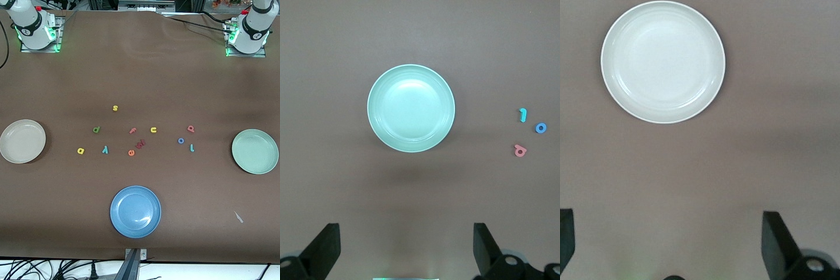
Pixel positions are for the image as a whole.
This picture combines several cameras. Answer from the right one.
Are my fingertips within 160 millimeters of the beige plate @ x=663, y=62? No.
